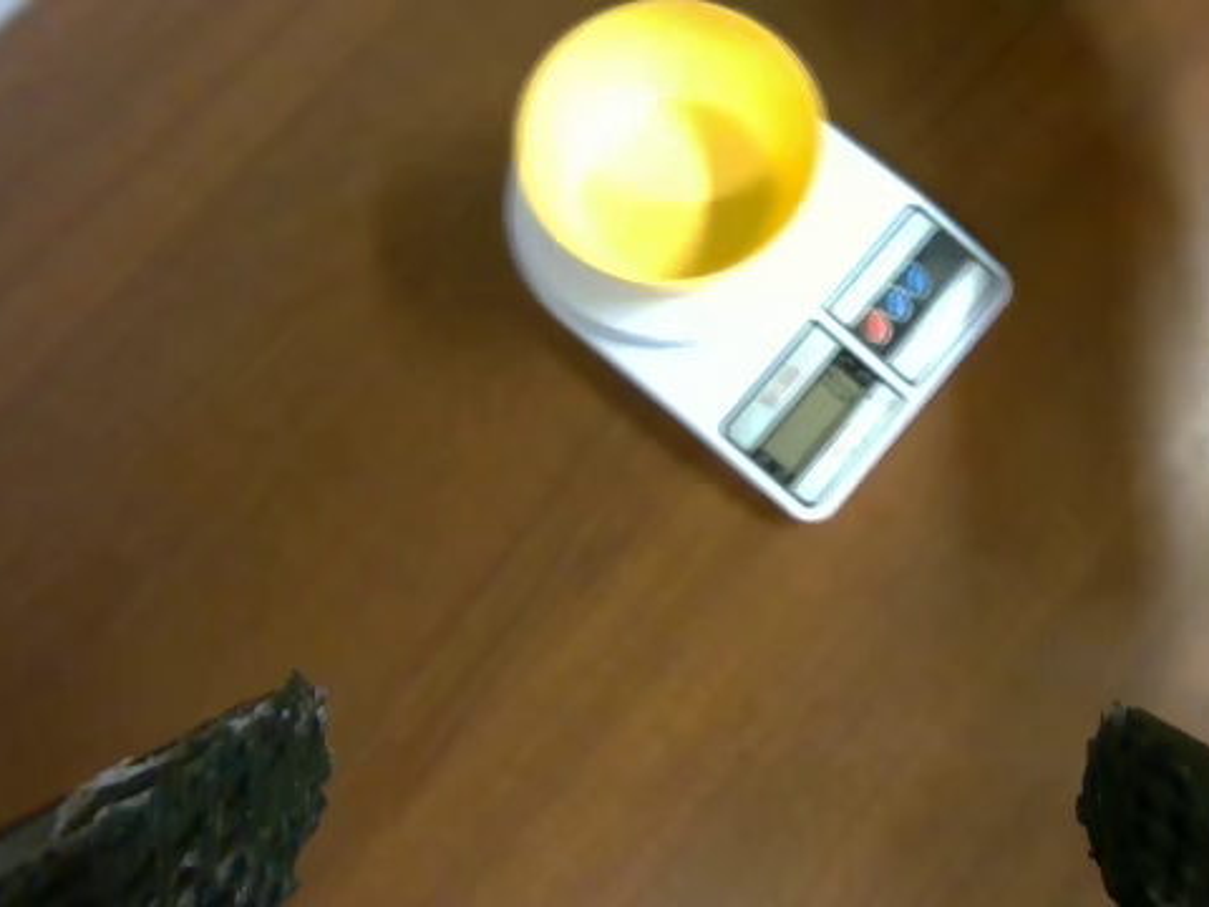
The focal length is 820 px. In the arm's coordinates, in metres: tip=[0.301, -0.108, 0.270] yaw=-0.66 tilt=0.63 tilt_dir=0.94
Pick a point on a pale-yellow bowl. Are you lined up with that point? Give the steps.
Pale-yellow bowl: at (671, 112)
Where the gripper would land if lowered vertically: (731, 635)
Offset right in the image ~ -0.027 m
Offset up in the image ~ 0.229 m
Image right, in the arm's axes = (cos(yaw), sin(yaw)) = (cos(-0.66), sin(-0.66)) = (0.790, -0.613)
Image up, in the arm's axes = (-sin(yaw), cos(yaw)) = (0.613, 0.790)
Move = offset right * image right + offset up * image up = -0.027 * (0.790, -0.613) + 0.229 * (0.613, 0.790) = (0.119, 0.197) m
Target = tip + move = (0.301, -0.108) + (0.119, 0.197) = (0.420, 0.089) m
Length of the move = sqrt(0.119**2 + 0.197**2) = 0.230 m
Lined up (within 0.02 m)? 0.230 >= 0.02, so no
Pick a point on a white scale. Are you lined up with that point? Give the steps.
White scale: at (794, 356)
Where the gripper would land if lowered vertically: (731, 635)
Offset right in the image ~ 0.028 m
Offset up in the image ~ 0.124 m
Image right, in the arm's axes = (cos(yaw), sin(yaw)) = (cos(-0.66), sin(-0.66)) = (0.790, -0.613)
Image up, in the arm's axes = (-sin(yaw), cos(yaw)) = (0.613, 0.790)
Move = offset right * image right + offset up * image up = 0.028 * (0.790, -0.613) + 0.124 * (0.613, 0.790) = (0.098, 0.081) m
Target = tip + move = (0.301, -0.108) + (0.098, 0.081) = (0.399, -0.027) m
Length of the move = sqrt(0.098**2 + 0.081**2) = 0.127 m
Lined up (within 0.02 m)? 0.127 >= 0.02, so no
